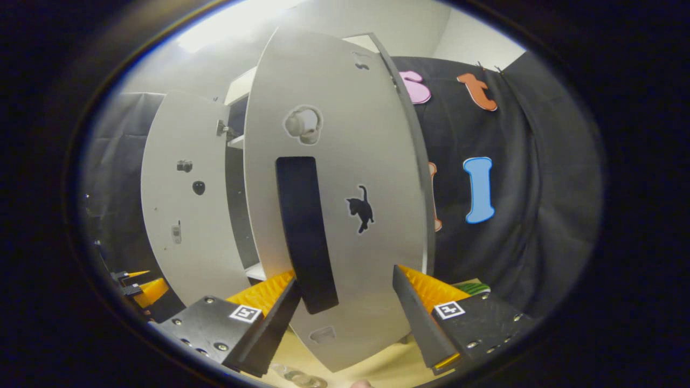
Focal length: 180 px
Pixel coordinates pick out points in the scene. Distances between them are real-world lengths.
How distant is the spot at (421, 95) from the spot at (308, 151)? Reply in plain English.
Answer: About 0.725 meters.
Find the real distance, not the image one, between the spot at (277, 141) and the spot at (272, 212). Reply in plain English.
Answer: About 0.067 meters apart.
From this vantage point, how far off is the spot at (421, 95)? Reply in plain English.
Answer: 0.569 meters, roughly.
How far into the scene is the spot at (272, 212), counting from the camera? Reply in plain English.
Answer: Depth: 0.128 meters.
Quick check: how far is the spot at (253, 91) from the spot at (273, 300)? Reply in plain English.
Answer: It's about 0.193 meters.
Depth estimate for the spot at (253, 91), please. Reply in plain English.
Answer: 0.113 meters.
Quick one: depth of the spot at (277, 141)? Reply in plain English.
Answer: The camera is 0.129 meters from the spot at (277, 141).
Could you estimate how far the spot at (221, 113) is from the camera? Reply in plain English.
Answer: 0.347 meters from the camera.
